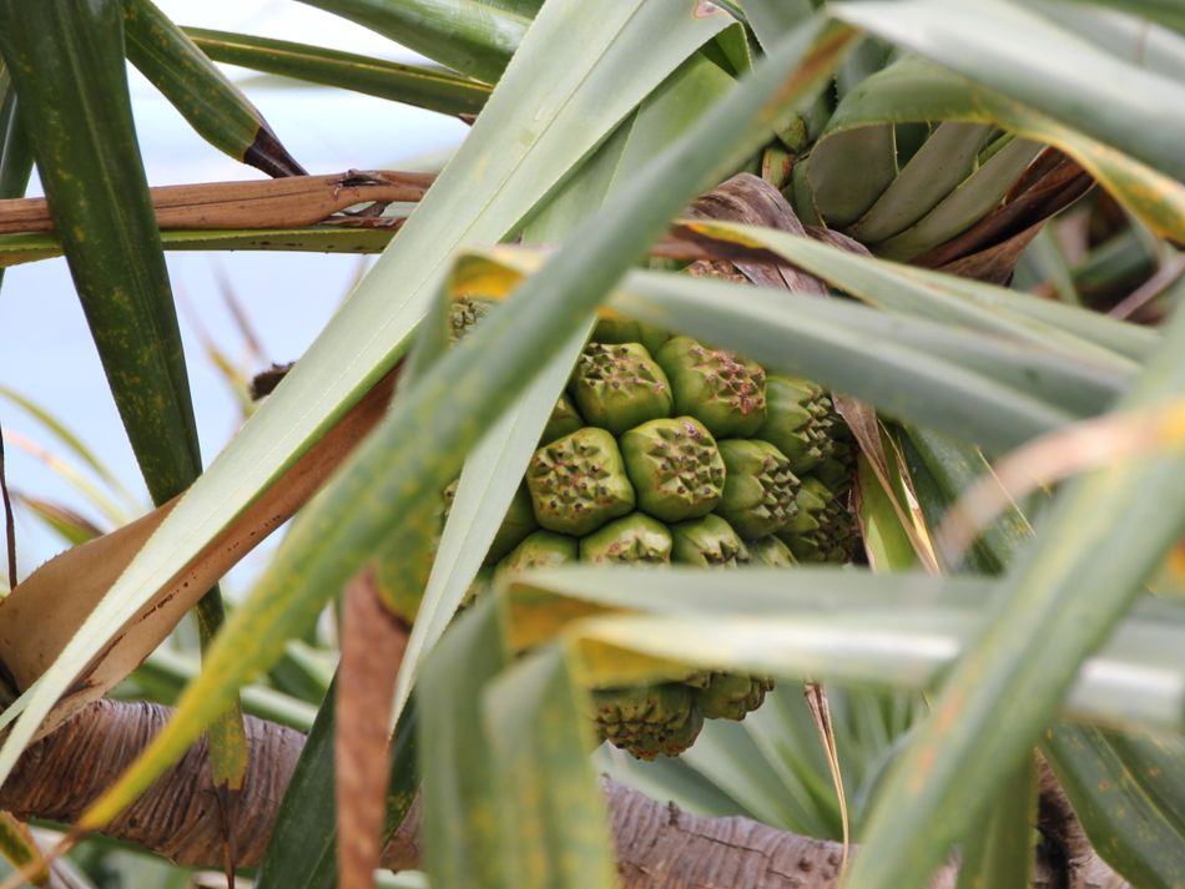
Let's figure out how wide the green fruit cluster at [679, 494] is. It measures about 187 mm.
Which one's nearer, the green fruit cluster at [679, 494] or the curved leaf at [346, 71]? The green fruit cluster is closest.
If you measured straight from the green fruit cluster at [679, 494] to the spiky fruit segment at [714, 387] with a ruler, what would you get? Just about 56 mm.
